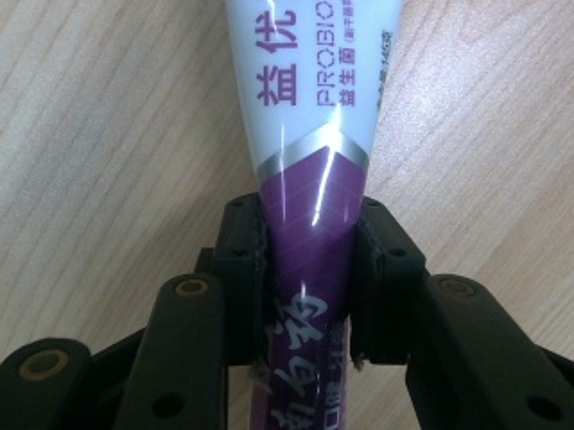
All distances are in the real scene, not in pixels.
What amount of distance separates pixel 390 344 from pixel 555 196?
0.079m

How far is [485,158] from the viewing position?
11.6 cm

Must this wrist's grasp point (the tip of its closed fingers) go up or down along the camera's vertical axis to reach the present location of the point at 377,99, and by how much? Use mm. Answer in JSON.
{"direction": "up", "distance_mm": 25}

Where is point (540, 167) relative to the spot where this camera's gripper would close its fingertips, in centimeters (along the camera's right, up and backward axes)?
(7.1, 1.6, -0.7)

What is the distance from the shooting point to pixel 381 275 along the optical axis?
7.4 centimetres

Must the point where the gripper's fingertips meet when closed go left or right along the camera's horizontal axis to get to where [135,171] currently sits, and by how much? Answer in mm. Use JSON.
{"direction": "left", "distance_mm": 45}

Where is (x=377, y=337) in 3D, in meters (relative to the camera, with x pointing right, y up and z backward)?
(0.018, -0.025, -0.079)

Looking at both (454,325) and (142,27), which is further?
(142,27)

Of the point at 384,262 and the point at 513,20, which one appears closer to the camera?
the point at 384,262

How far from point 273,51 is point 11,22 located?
0.073 m

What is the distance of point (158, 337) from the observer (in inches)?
2.32

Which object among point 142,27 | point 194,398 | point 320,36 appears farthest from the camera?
point 142,27

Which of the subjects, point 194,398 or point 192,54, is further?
point 192,54

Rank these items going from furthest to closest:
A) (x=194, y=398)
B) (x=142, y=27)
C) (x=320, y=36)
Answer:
(x=142, y=27), (x=320, y=36), (x=194, y=398)

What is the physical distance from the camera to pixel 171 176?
0.107 metres

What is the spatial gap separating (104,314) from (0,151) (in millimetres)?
54

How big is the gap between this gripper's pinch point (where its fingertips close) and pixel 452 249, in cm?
4.8

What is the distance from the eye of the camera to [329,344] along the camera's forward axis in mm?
82

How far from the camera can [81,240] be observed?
10.7 centimetres

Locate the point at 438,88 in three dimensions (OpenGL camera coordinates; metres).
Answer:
(0.042, 0.035, -0.110)

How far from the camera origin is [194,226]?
0.110 metres

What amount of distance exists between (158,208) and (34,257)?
38 millimetres

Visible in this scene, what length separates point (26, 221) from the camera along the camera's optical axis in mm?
104

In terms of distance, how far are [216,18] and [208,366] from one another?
0.086 metres

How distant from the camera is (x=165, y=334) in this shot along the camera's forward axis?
6.0 cm

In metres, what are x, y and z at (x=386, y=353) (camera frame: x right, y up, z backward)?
(0.020, -0.028, -0.080)

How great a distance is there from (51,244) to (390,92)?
0.342 ft
